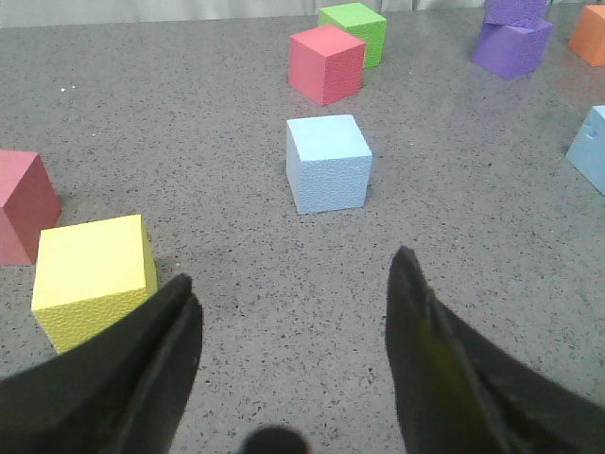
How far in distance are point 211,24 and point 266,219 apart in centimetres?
41.1

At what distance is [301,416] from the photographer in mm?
277

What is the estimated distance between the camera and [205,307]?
1.078ft

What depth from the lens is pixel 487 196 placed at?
42.7cm

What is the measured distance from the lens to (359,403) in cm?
28.4

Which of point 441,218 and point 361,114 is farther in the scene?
point 361,114

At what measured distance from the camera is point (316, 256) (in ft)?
1.20

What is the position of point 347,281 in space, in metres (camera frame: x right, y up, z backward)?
(0.033, -0.057, -0.350)

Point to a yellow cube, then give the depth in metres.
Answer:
(92,276), 0.271 metres

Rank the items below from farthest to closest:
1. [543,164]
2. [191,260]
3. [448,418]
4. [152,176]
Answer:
[543,164] → [152,176] → [191,260] → [448,418]

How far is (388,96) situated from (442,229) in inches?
8.63

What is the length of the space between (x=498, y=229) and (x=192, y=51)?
443mm

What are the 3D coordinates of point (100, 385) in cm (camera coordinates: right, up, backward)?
(-3.0, -2.6, -6.8)

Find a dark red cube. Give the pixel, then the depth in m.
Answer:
(25, 204), 0.334 m

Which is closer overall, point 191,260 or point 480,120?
point 191,260

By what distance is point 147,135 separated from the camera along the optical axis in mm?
475

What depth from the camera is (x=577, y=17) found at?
2.478 ft

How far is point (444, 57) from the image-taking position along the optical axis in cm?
63.1

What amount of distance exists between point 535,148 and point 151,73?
44.5 centimetres
